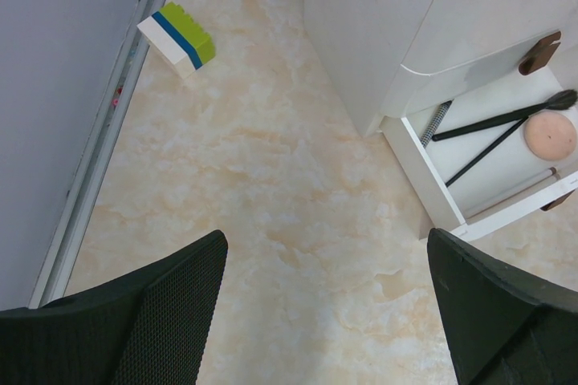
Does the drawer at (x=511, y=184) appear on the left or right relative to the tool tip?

right

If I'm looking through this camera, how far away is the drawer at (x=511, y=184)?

390 mm

